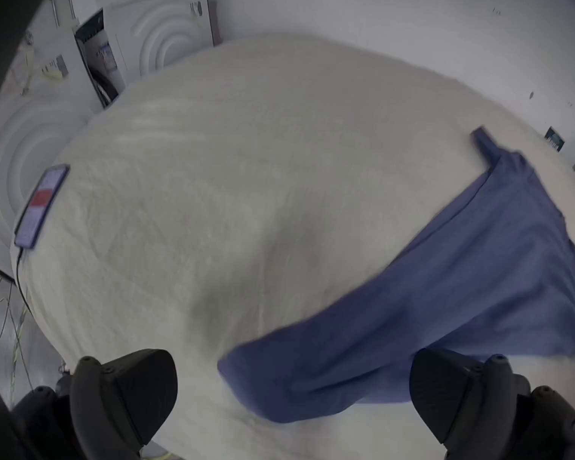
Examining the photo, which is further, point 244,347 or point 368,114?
point 368,114

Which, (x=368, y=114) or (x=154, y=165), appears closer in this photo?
(x=154, y=165)

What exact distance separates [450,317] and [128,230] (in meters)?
0.334

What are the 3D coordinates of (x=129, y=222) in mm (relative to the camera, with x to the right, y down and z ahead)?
(-179, -12, 202)

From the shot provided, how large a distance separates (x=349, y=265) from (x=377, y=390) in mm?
109

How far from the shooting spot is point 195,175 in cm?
23.3

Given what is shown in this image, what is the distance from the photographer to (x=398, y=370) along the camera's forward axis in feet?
0.422

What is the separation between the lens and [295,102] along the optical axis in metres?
0.310

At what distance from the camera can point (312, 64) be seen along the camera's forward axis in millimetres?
422

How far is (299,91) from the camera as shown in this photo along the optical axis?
333 mm

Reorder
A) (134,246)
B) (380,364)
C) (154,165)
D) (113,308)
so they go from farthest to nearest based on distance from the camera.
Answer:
(154,165)
(134,246)
(113,308)
(380,364)

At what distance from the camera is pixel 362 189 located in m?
0.221

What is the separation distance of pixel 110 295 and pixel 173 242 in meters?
0.091

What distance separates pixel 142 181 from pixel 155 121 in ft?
0.503

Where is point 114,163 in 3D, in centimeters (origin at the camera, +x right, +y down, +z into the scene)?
(-26.9, -10.9, 25.3)

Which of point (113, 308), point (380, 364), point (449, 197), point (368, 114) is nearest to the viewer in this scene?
point (380, 364)

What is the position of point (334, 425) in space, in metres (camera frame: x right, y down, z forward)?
(0.036, 0.150, 0.115)

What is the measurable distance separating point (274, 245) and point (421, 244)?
141 mm

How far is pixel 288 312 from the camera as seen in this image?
0.529 ft

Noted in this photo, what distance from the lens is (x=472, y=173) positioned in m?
0.250

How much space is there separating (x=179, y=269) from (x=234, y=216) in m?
0.073

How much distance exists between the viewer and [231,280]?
0.572 feet

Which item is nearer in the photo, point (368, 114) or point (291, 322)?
point (291, 322)
